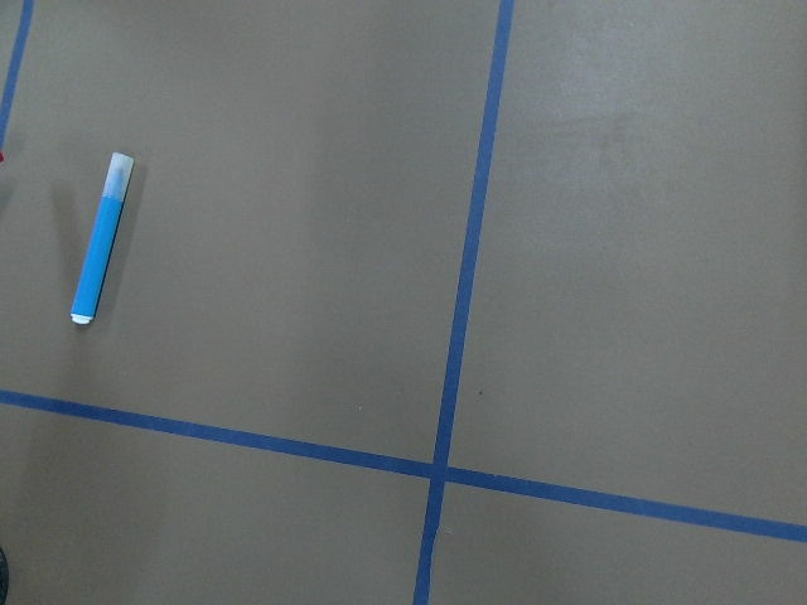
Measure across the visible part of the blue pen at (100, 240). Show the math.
Physical size ≈ 13.2 cm
Edge pixels: (80, 322), (123, 155)
Size in pixels = √((123 - 80)² + (322 - 155)²) = 172 px
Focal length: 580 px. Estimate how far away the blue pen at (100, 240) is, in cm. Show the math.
Distance from the camera = focal length × physical size / size in pixels = 580 × 13.2 / 172 = 44.5 cm
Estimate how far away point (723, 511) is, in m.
0.367
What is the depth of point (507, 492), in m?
0.388
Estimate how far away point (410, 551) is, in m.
0.392
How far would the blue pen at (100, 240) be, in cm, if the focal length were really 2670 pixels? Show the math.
Distance from the camera = focal length × physical size / size in pixels = 2670 × 13.2 / 172 = 204.9 cm
